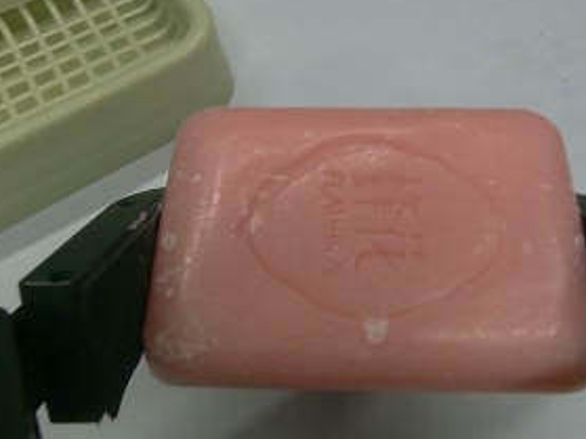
**Tell me if the pink soap bar would slide into a 30 millimetres opening without touching the sides. (Y/N)**
N

**Measure longest side of the pink soap bar.**
69 millimetres

**Identify whichever of the green soap dish and the pink soap bar lies farther from the camera.**
The green soap dish

**How far apart, point to point, are the pink soap bar @ <372, 259> and the green soap dish @ <45, 66>?**
155 millimetres

